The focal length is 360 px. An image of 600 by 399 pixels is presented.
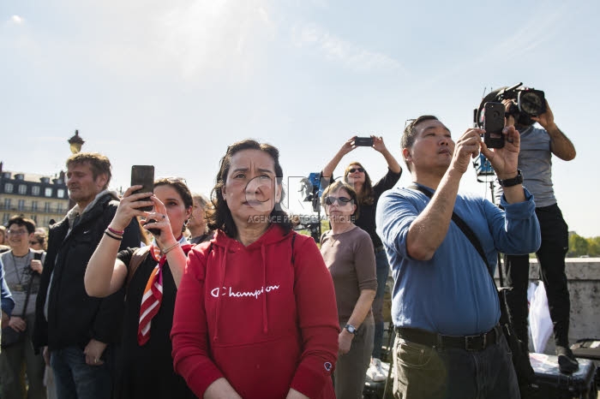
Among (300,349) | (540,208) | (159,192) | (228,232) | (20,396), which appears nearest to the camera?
(300,349)

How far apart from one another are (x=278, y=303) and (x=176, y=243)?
86 cm

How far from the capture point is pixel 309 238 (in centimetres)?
192

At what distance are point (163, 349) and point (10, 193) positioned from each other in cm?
8859

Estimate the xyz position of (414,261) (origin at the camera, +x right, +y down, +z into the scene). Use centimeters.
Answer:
(66, 36, 209)

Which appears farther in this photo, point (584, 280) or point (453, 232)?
point (584, 280)

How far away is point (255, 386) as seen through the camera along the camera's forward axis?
156cm

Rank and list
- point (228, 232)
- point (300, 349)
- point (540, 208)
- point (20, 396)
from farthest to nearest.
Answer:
point (20, 396) > point (540, 208) > point (228, 232) > point (300, 349)

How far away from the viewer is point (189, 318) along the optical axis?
5.68ft

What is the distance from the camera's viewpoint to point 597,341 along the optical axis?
3953mm

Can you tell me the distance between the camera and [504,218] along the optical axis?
225 cm

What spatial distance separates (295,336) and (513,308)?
2.71 metres

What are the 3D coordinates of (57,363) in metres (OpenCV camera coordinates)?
(-1.98, 1.34, 2.96)

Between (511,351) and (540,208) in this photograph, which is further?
(540,208)

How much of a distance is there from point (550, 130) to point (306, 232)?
3661 mm

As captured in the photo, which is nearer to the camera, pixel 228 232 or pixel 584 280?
pixel 228 232

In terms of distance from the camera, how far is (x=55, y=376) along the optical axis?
296 centimetres

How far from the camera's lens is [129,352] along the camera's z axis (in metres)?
2.19

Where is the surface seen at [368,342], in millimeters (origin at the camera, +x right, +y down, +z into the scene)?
(589, 1233, 3133)

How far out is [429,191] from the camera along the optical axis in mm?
2289

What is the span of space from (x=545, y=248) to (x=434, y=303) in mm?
2140

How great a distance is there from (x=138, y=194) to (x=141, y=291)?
68 centimetres

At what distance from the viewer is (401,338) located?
2.07 meters
